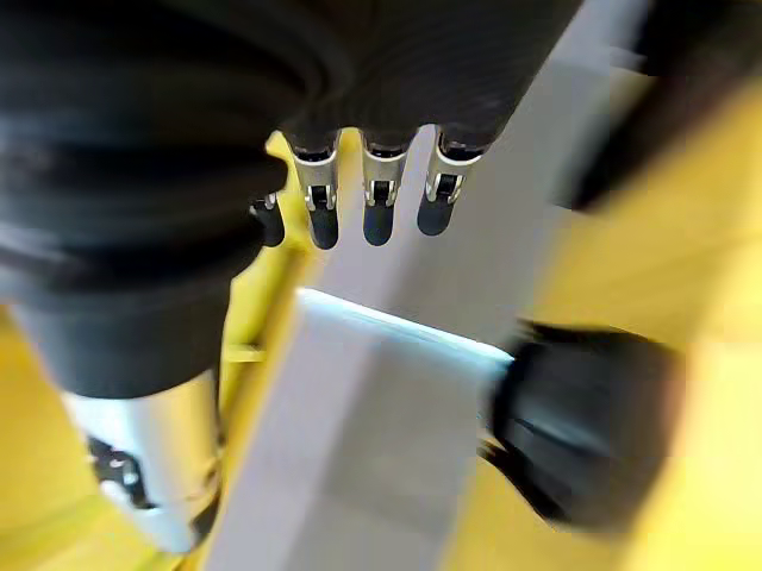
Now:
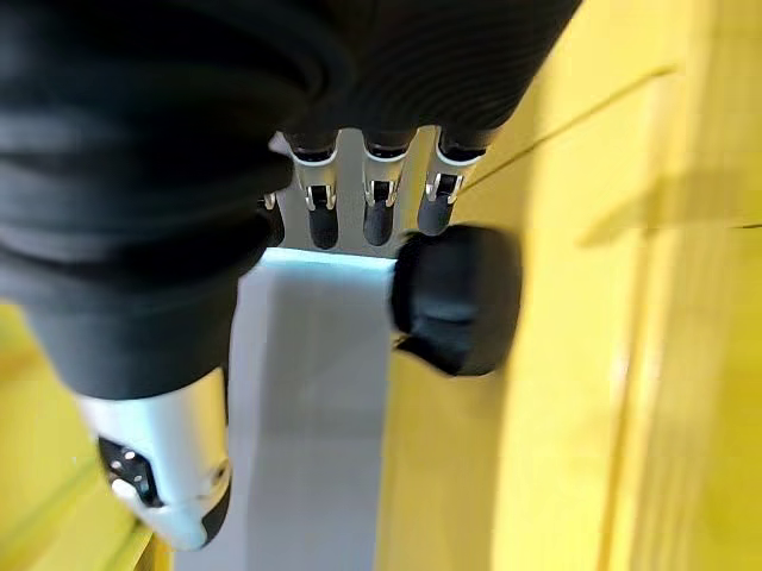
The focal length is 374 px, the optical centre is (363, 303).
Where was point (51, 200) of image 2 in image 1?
on the gripper
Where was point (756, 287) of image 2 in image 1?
out of view
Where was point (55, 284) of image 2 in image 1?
on the gripper
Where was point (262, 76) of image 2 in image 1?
on the gripper
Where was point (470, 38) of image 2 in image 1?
on the gripper
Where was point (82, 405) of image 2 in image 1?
on the gripper
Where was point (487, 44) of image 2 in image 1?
on the gripper
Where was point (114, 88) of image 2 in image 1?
on the gripper
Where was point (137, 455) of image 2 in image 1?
on the gripper
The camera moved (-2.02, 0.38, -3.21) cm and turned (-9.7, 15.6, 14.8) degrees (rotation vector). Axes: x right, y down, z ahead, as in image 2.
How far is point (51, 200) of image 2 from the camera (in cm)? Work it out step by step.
In image 1: it moves with the camera, so can't triangulate
Depth by eye: about 5.0 cm
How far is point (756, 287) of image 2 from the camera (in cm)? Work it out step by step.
In image 1: out of view, so can't triangulate
Depth by eye: about 19.7 cm
